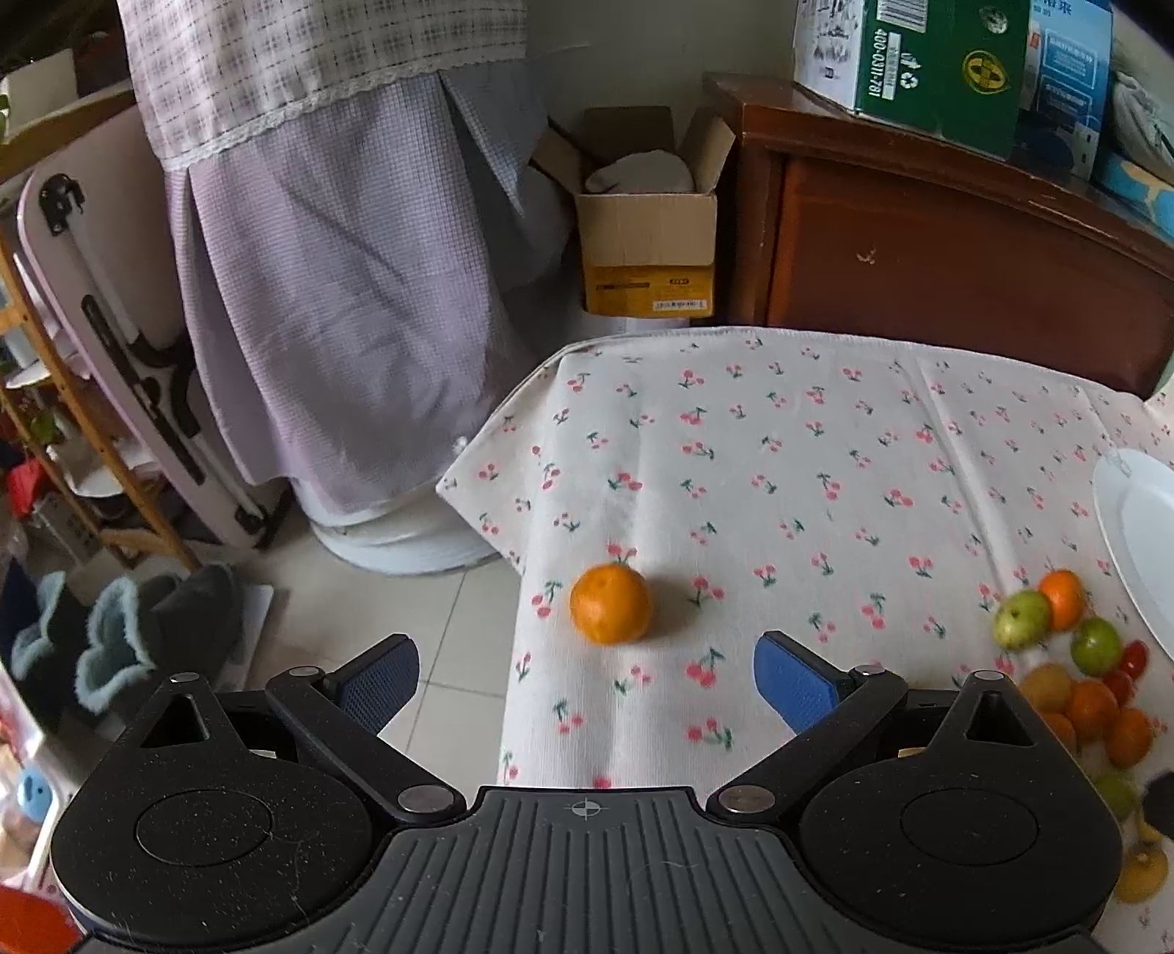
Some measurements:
Hey, how wide's the orange at pixel [609, 597] in centimetres? Answer: 3.1 cm
